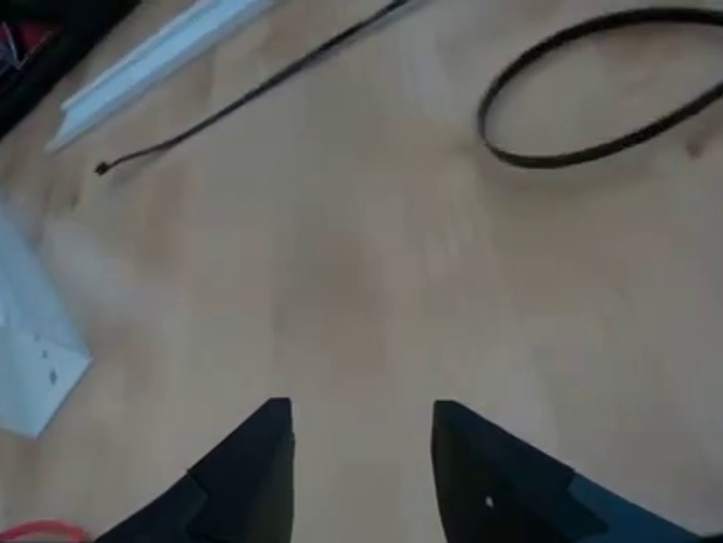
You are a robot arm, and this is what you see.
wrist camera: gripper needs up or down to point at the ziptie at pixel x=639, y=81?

Up

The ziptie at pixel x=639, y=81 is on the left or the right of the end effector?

Right

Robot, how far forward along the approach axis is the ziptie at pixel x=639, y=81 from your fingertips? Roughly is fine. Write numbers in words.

Ninety millimetres

